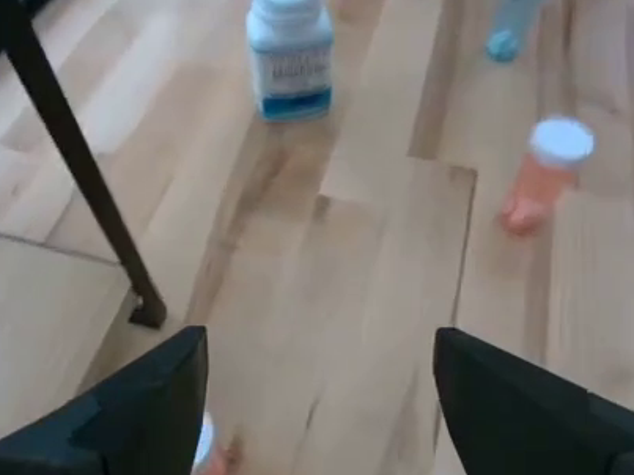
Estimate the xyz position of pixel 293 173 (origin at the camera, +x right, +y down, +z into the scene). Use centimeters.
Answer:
(-1.5, -3.8, 30.7)

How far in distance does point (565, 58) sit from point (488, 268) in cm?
19.0

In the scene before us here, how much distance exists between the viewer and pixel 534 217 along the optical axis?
0.28 m

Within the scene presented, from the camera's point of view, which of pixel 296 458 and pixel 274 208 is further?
pixel 274 208

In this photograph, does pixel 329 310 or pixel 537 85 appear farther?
pixel 537 85

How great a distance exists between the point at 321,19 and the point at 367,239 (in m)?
0.12

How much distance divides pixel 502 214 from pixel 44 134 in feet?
0.95

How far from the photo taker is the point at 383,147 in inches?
12.58

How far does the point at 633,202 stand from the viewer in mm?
299

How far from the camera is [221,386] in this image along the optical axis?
0.764ft

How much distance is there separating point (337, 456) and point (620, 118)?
27.5 cm

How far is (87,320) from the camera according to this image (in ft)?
0.66

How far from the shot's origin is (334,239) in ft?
0.92

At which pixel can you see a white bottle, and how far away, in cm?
(288, 43), 28.7 cm

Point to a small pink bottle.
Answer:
(213, 455)

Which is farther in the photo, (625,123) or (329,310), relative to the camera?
(625,123)

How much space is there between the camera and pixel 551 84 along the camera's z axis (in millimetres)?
355

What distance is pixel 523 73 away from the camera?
14.22 inches

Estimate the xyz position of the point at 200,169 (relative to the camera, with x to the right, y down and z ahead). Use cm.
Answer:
(-7.2, -4.2, 30.8)
